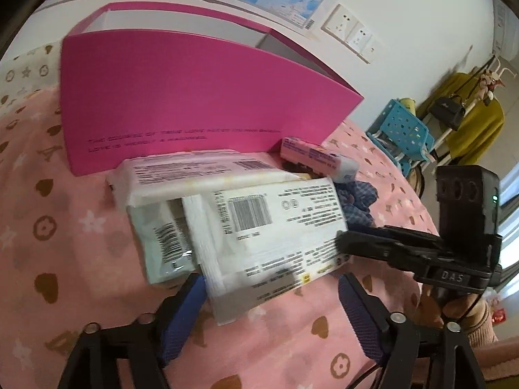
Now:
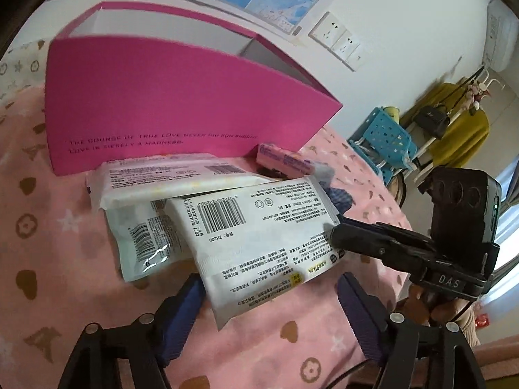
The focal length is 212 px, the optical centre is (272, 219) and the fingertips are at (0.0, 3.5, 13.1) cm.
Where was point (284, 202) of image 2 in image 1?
[307, 204]
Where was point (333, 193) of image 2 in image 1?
[358, 186]
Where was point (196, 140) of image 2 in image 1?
[220, 135]
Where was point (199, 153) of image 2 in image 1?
[223, 149]
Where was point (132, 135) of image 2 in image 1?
[154, 132]
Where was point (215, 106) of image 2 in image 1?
[239, 100]
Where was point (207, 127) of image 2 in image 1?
[230, 122]
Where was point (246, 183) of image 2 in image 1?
[275, 179]
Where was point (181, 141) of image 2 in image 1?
[204, 136]
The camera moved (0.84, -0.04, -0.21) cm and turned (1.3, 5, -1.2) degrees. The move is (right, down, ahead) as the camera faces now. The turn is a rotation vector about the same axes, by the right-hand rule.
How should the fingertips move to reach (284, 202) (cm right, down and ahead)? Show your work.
Match in image 1: (307, 204)
Lens distortion: too large to triangulate
Depth ≈ 15.0 cm
Right of the camera = (x - centre x) · depth / focal length = (284 - 272) · 15.0 / 212 = 0.8 cm
Down from the camera = (y - centre y) · depth / focal length = (202 - 219) · 15.0 / 212 = -1.2 cm
Offset = (right, down, depth) - fingertips = (0.8, -1.2, 15.0) - (0.0, 3.5, 13.1) = (0.8, -4.7, 1.9) cm
Between the fingers? no
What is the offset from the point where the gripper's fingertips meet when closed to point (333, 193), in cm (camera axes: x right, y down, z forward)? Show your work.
Match in image 1: (358, 186)
Lens distortion: small
With the camera's turn undone = (358, 186) rotated by (-1.3, -5, 1.2) degrees = (338, 193)
Parallax in x = 338 - 333 = 5 px, too small to triangulate
Depth ≈ 23.7 cm
Right of the camera ≈ 7.1 cm
Down from the camera ≈ -3.0 cm
Offset = (right, down, depth) - fingertips = (7.1, -3.0, 23.7) - (0.0, 3.5, 13.1) = (7.1, -6.5, 10.6) cm
Between the fingers? no
